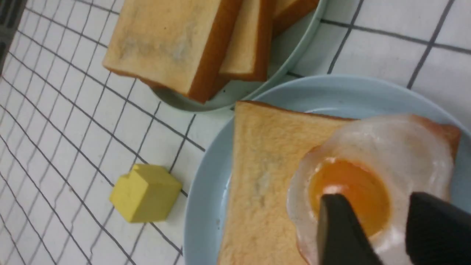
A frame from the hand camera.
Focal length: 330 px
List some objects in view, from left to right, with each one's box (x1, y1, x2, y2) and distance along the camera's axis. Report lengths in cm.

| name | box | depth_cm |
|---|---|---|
| toasted bread slice | [103, 0, 241, 102] | 22.5 |
| yellow block | [110, 164, 182, 223] | 25.2 |
| light blue plate | [183, 75, 471, 265] | 19.6 |
| toasted bread slice | [218, 102, 461, 265] | 19.5 |
| toasted bread slice | [220, 0, 276, 81] | 20.9 |
| fried egg | [287, 115, 453, 265] | 15.8 |

